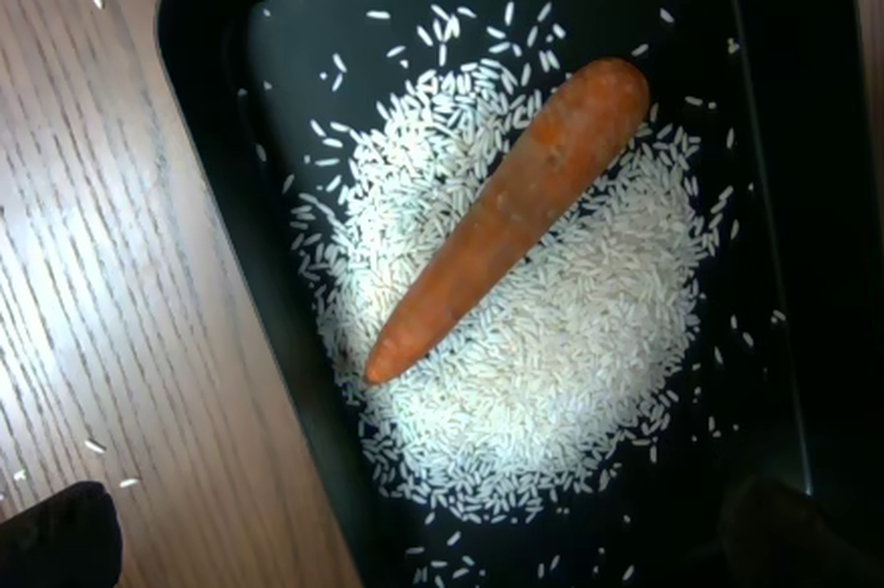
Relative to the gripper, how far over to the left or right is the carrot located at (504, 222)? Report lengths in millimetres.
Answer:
Probably 27 mm right.
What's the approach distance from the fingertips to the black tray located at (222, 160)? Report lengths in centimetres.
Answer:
About 11.9 cm.
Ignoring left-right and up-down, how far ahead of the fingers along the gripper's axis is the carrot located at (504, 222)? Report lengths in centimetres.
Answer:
About 11.9 cm along the axis.
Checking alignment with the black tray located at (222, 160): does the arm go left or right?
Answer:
Left for the black tray located at (222, 160).
